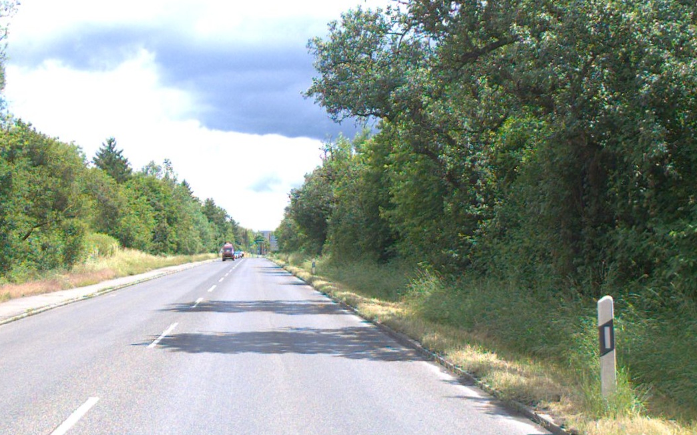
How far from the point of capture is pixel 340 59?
102 ft

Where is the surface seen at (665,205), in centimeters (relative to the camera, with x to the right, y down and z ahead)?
(531, -19, 1844)

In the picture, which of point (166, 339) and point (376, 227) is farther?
point (376, 227)

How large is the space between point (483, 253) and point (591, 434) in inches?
852

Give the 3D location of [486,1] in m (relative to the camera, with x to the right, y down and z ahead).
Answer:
(2.47, -3.73, 19.75)

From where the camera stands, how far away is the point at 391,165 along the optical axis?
48.5 metres

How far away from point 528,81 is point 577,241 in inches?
129

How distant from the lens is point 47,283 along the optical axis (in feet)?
136

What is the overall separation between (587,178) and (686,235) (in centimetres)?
243

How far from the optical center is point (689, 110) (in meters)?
16.2

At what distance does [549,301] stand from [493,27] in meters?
4.82

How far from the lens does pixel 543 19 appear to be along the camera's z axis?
16.4 m

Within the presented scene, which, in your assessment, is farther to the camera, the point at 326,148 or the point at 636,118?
the point at 326,148

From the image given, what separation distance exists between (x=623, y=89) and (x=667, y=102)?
3.61 ft

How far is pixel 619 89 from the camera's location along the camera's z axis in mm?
17189

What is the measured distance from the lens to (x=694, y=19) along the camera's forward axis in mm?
16998

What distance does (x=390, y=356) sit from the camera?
1588cm

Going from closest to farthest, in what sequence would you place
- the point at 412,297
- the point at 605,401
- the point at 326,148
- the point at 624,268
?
the point at 605,401, the point at 624,268, the point at 412,297, the point at 326,148

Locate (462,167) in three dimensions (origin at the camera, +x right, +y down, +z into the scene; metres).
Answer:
(3.18, -1.32, 30.54)

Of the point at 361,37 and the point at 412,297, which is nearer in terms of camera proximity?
the point at 412,297

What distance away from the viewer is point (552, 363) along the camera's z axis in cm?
1460

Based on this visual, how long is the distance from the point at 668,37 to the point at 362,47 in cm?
1571

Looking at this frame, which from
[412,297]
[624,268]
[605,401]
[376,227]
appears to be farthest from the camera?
[376,227]
